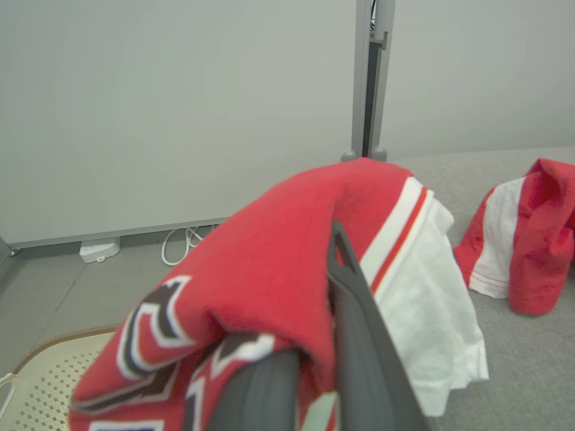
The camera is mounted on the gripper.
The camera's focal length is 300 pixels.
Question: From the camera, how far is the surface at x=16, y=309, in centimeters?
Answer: 74.4 cm from the camera.

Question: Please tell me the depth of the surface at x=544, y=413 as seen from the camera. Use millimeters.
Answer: Roughly 165 mm from the viewpoint.

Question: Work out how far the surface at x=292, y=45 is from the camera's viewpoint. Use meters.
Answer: Approximately 0.563 m.

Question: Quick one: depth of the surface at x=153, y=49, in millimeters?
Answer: The camera is 558 mm from the surface at x=153, y=49.

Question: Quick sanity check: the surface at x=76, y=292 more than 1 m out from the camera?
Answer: nope

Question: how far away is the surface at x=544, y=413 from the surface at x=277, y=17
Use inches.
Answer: Roughly 25.4 in in a straight line.

